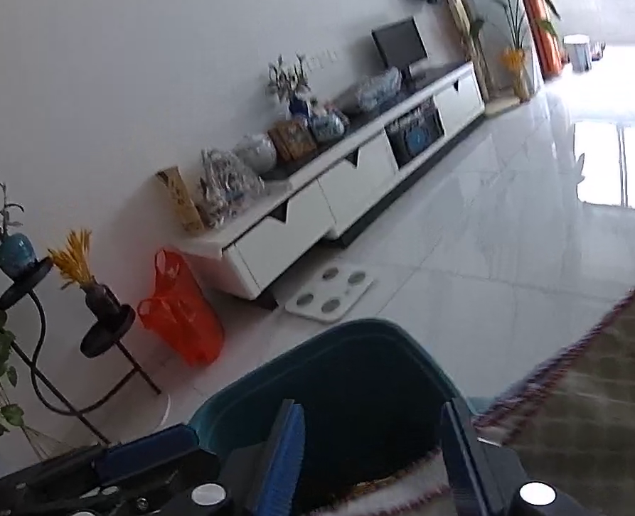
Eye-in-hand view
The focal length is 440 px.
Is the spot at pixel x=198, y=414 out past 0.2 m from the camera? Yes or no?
yes
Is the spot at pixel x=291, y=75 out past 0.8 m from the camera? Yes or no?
yes
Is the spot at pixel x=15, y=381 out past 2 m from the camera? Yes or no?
no
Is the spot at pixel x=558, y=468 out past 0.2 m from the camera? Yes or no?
no
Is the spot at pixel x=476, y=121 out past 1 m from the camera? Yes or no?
yes
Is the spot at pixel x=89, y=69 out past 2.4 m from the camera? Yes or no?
no
